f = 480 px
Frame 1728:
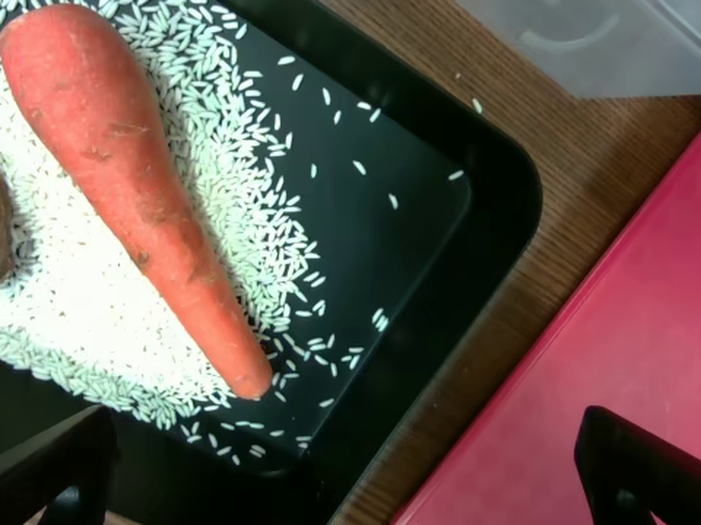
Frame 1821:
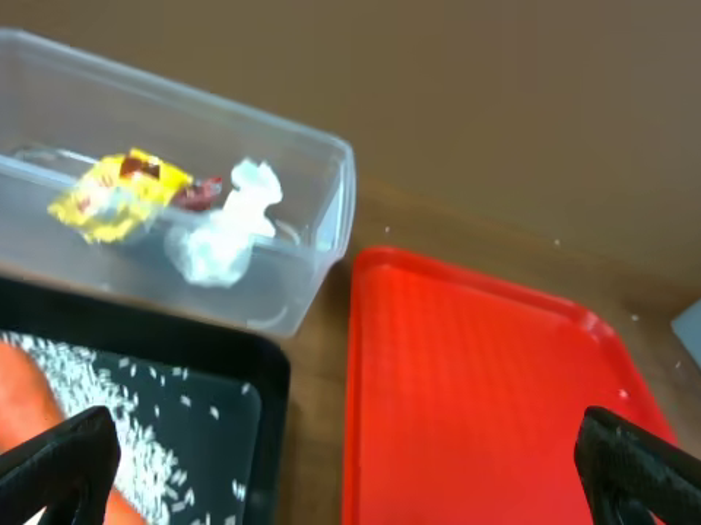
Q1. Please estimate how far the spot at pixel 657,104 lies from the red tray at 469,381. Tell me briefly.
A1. It's about 41.7 centimetres.

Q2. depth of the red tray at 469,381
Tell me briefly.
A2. Approximately 39.5 centimetres.

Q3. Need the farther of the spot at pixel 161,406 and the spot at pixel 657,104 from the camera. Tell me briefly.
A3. The spot at pixel 657,104 is more distant.

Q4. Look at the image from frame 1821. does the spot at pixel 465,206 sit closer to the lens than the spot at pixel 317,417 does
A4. No.

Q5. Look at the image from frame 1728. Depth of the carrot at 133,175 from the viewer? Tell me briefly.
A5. Around 15.0 centimetres.

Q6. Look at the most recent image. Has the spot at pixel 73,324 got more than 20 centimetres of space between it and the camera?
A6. Yes.

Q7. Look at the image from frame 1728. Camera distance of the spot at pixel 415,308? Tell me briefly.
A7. Approximately 19.8 centimetres.

